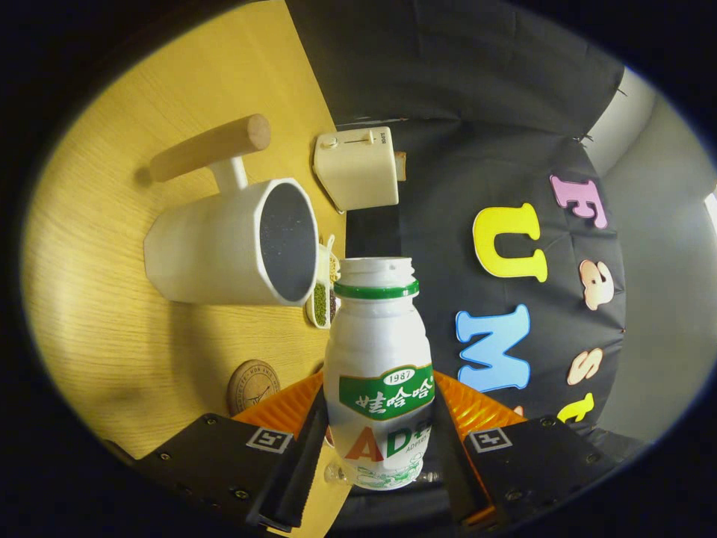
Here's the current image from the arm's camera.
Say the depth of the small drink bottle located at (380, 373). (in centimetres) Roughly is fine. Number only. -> 9
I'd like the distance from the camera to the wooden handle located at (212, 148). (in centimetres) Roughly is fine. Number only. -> 7
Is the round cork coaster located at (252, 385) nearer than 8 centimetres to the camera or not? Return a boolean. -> False
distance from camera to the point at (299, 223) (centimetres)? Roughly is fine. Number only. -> 13
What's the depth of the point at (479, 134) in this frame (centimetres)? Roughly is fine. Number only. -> 73
